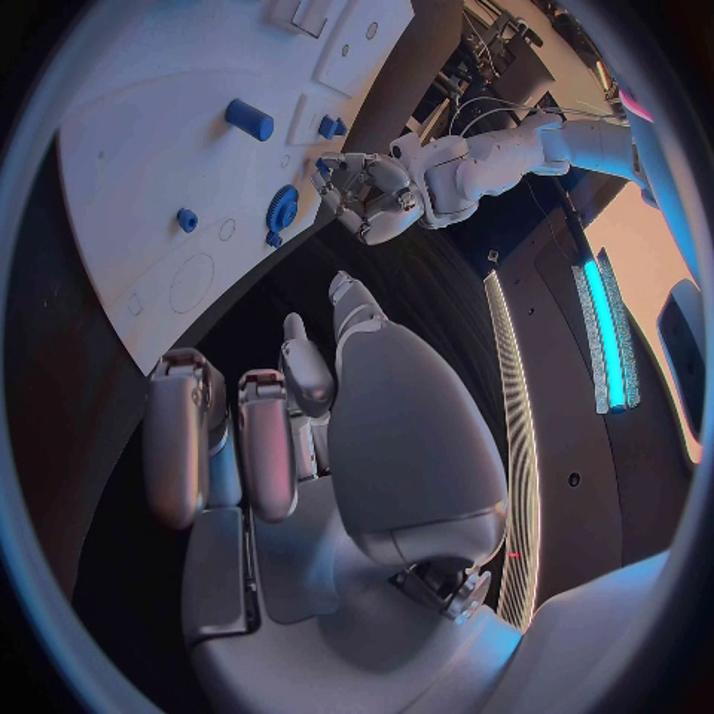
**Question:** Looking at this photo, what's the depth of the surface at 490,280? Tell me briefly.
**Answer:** The surface at 490,280 sits about 2.80 meters away.

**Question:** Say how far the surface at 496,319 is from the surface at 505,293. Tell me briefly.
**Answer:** Somewhere around 0.43 meters.

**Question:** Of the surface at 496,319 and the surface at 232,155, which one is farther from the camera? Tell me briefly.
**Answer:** That's the surface at 496,319.

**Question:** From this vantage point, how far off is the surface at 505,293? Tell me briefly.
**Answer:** About 2.41 meters from the camera.

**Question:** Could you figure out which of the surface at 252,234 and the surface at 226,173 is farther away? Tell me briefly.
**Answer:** The surface at 252,234 is farther.

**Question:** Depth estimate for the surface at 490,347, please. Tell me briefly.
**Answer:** Around 1.87 meters.

